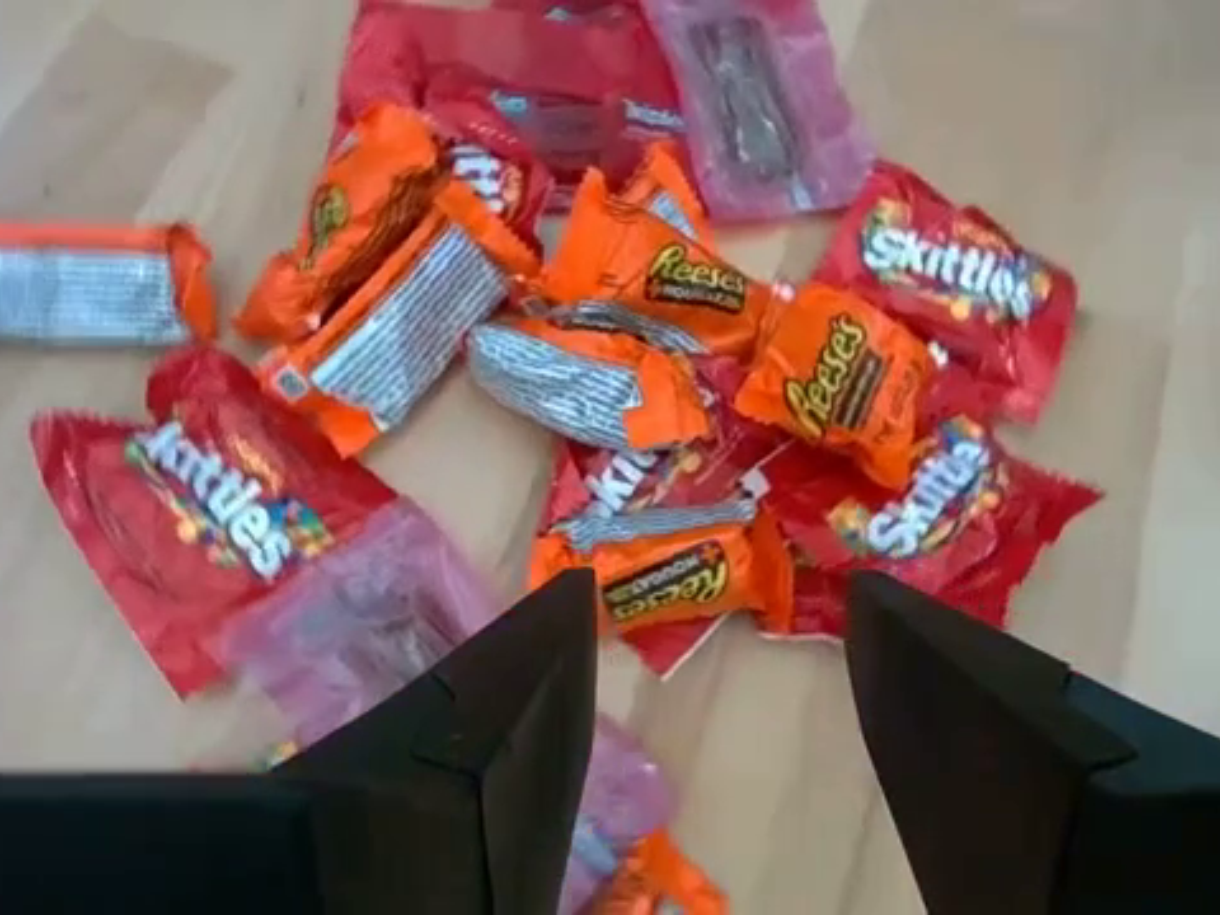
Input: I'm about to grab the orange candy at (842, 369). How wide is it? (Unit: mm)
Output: That'd be about 49 millimetres.
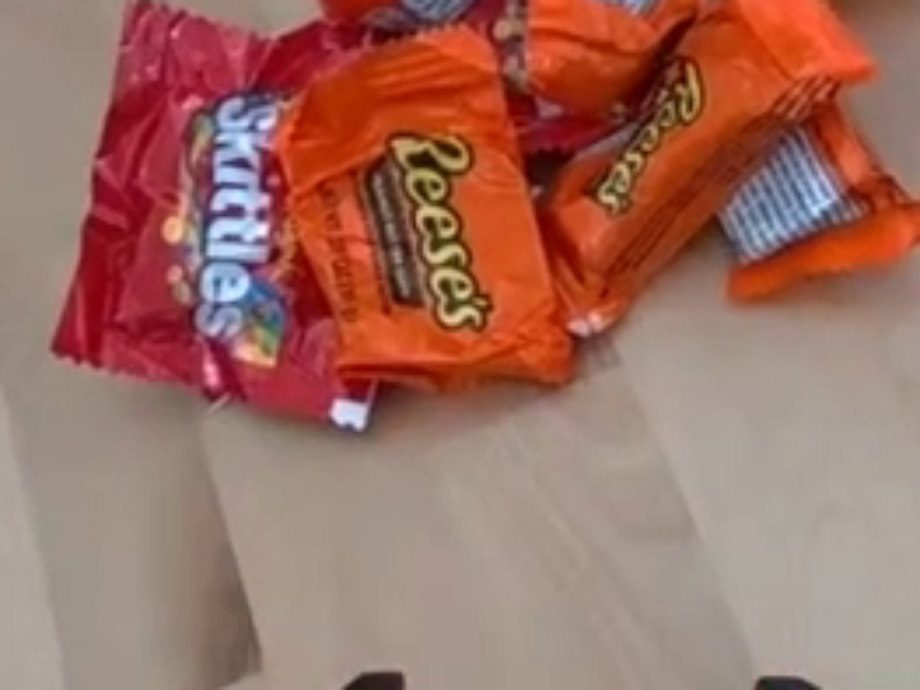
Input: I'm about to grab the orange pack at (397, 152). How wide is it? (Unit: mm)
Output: That'd be about 49 millimetres.
